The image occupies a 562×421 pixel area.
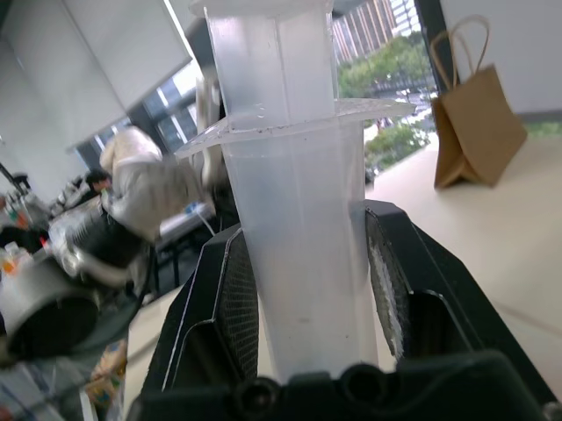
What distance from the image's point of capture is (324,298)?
92 mm

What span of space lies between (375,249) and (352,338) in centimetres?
3.0

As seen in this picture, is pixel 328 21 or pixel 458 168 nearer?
pixel 328 21

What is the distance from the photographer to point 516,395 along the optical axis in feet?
0.168

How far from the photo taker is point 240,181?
0.084 m

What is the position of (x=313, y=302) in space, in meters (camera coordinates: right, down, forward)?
(0.010, 0.024, 0.092)

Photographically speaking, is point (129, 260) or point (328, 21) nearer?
point (328, 21)

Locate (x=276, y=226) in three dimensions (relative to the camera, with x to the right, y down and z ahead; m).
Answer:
(0.000, 0.004, 0.085)

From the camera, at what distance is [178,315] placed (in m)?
0.064

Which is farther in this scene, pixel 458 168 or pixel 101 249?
pixel 458 168

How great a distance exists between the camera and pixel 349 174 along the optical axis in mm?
83

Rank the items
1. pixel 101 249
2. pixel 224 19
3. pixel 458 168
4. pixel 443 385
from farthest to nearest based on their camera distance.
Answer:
pixel 458 168, pixel 101 249, pixel 224 19, pixel 443 385

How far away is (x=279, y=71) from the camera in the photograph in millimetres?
77

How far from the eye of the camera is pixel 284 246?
0.087 metres

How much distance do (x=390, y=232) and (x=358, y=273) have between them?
2.0cm

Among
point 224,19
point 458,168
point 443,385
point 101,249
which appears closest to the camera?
point 443,385

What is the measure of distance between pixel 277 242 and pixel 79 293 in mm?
254

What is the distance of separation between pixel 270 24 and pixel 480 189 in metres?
0.594

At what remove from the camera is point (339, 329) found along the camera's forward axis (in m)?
0.096

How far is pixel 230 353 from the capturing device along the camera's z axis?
64mm

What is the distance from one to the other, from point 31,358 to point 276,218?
30.1cm

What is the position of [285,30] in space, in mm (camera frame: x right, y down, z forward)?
(2, -39, 73)

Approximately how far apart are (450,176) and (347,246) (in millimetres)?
517
